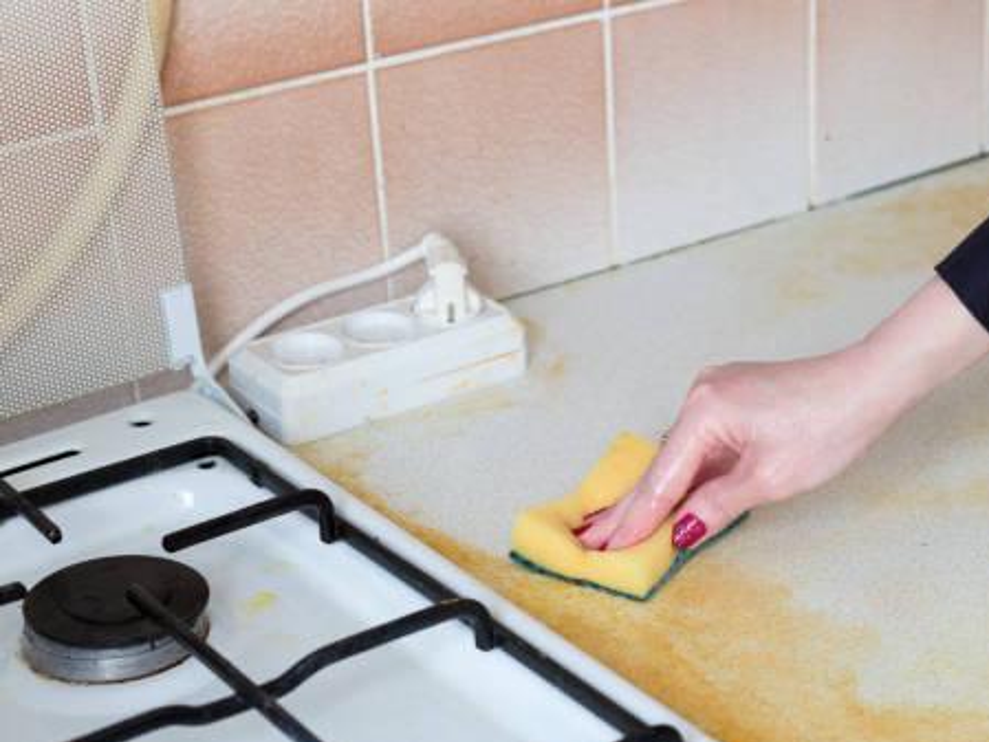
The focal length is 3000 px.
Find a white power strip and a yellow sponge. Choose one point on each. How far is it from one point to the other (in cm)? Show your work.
White power strip: pixel (371, 368), depth ≈ 150.5 cm
Yellow sponge: pixel (571, 511), depth ≈ 140.0 cm
Offset in the image plane ≈ 12.5 cm
Depth offset = 150.5 − 140.0 = 10.5 cm
Distance = √(offset in the image plane² + depth offset²) = √(12.5² + 10.5²) = 16.3 cm
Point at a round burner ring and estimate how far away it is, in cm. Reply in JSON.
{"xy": [109, 622], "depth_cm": 130.0}
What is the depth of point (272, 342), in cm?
152.5
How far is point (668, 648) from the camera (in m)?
1.330
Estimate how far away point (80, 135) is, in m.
1.429
